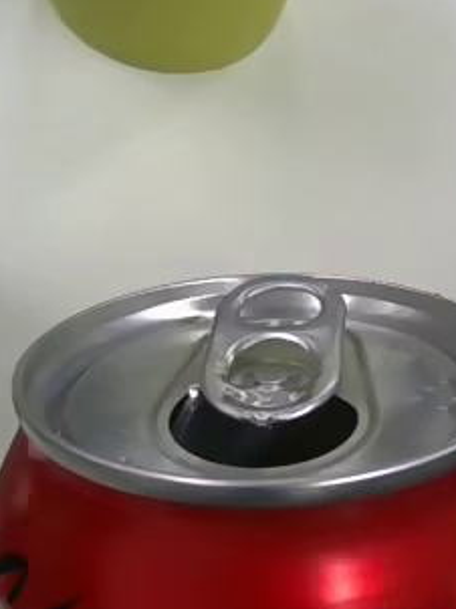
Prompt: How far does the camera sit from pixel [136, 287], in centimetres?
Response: 45 centimetres

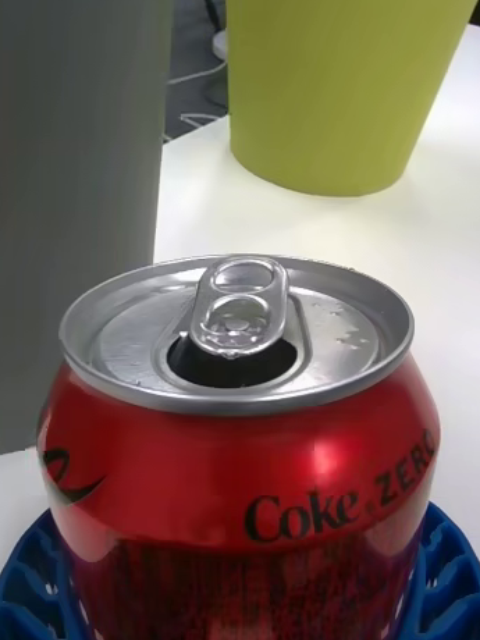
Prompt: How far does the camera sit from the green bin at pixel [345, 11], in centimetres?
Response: 33 centimetres

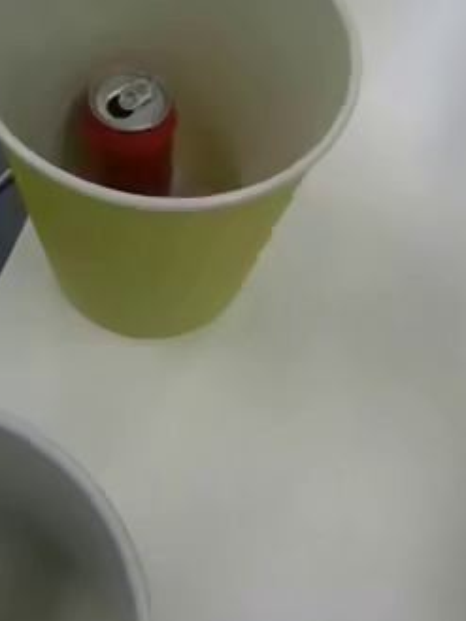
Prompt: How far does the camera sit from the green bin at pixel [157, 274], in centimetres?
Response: 44 centimetres

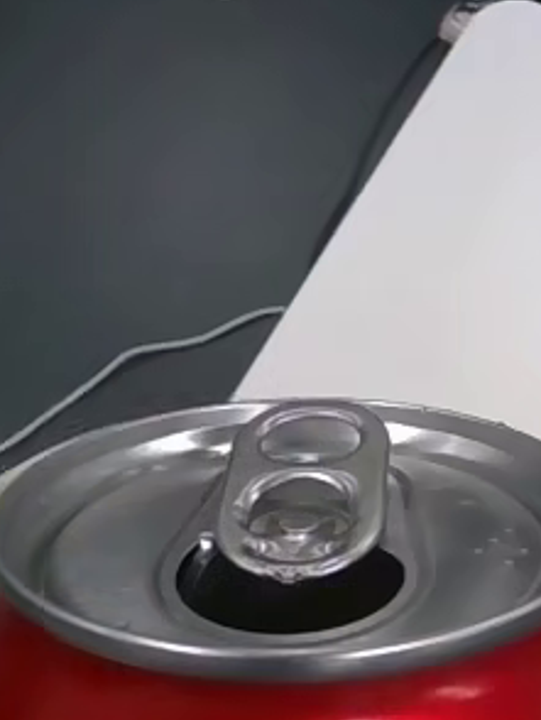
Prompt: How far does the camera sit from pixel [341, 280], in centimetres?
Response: 59 centimetres

